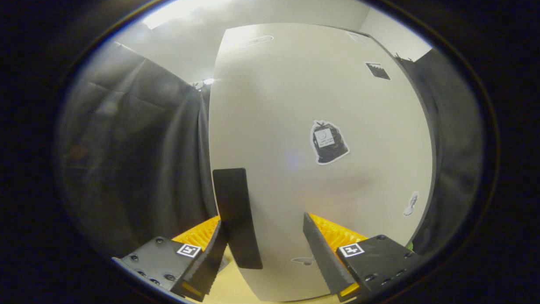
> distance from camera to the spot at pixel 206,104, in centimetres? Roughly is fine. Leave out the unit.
90
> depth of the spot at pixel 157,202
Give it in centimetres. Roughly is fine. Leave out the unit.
52
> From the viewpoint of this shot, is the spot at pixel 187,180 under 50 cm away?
Nope
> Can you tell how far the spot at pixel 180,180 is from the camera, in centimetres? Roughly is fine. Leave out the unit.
69
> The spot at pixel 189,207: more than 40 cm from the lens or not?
Yep
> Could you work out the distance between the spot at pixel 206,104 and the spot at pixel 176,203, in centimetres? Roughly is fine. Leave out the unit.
76
